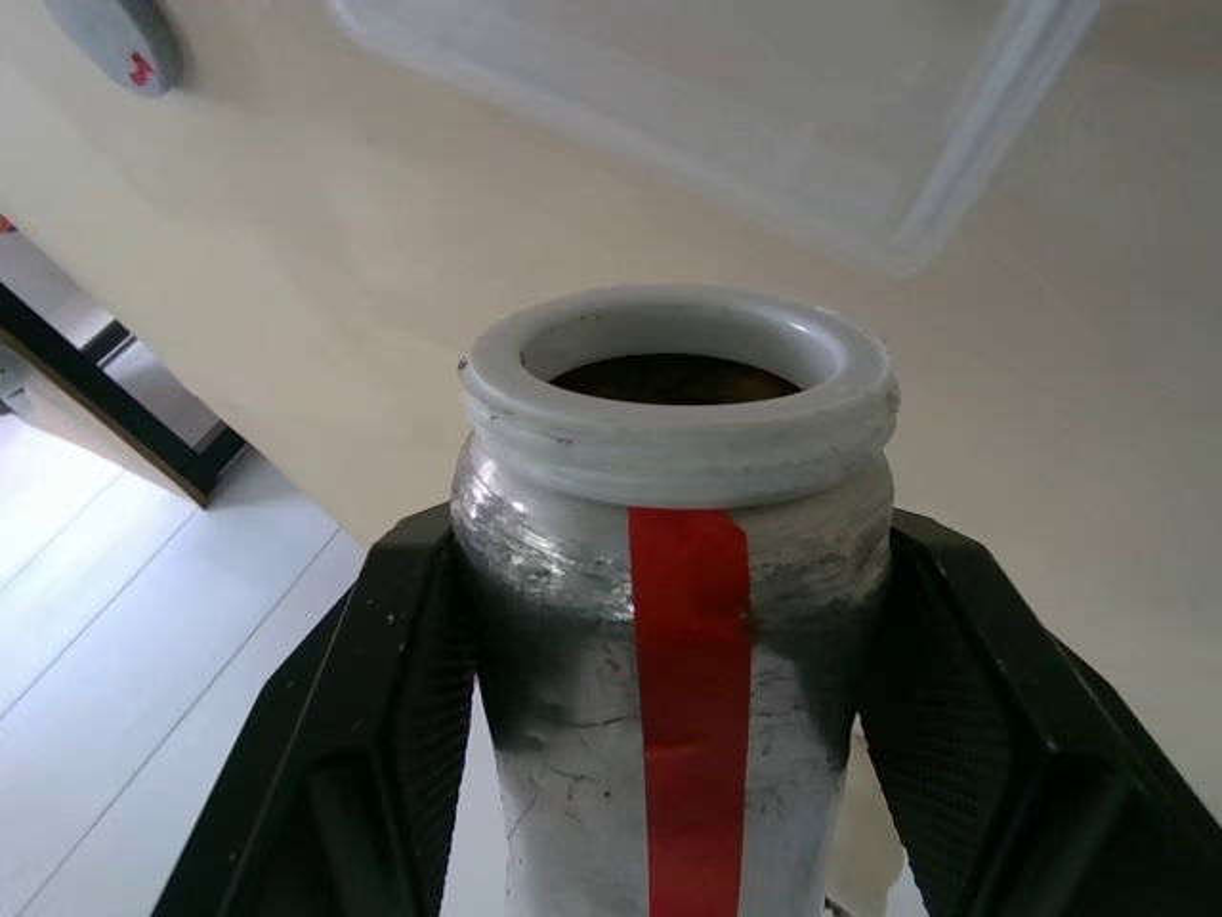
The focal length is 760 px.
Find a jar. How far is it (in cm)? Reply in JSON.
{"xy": [728, 409], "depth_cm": 6.3}
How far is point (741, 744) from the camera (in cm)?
7.3
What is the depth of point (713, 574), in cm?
6.4
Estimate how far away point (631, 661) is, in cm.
6.9
